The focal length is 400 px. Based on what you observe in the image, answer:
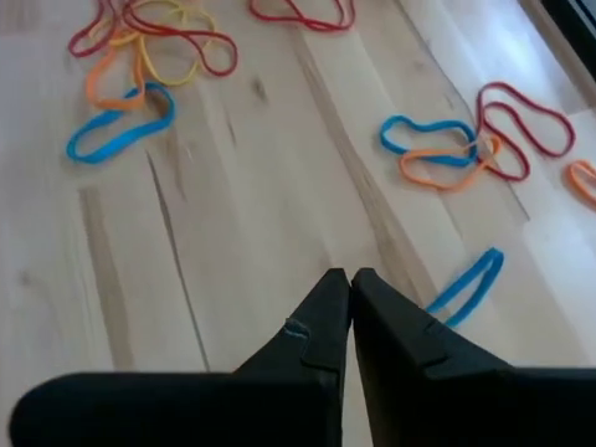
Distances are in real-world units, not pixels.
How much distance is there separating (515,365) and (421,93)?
0.198 m

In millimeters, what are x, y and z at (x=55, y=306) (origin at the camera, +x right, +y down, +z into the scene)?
(-131, 45, 224)

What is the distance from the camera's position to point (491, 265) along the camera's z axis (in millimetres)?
257

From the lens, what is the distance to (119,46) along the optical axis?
0.938 feet

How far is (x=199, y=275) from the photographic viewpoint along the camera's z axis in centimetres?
23.7

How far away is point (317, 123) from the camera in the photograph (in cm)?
28.1

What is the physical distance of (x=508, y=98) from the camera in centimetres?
30.8

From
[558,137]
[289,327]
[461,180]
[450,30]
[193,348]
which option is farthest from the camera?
[450,30]

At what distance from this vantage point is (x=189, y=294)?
23.3cm

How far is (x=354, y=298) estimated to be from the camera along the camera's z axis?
90 mm

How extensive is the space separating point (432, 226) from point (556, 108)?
0.518 feet

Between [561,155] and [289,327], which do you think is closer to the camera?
[289,327]

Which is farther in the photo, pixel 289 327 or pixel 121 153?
pixel 121 153

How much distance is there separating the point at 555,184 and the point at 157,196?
0.909 feet

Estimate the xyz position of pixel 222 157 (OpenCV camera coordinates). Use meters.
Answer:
(-0.048, -0.043, 0.265)

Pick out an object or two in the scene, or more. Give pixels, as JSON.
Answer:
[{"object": "blue band", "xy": [465, 281]}]

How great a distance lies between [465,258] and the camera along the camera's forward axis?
25.7 cm

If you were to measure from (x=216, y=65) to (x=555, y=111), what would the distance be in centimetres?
26.3
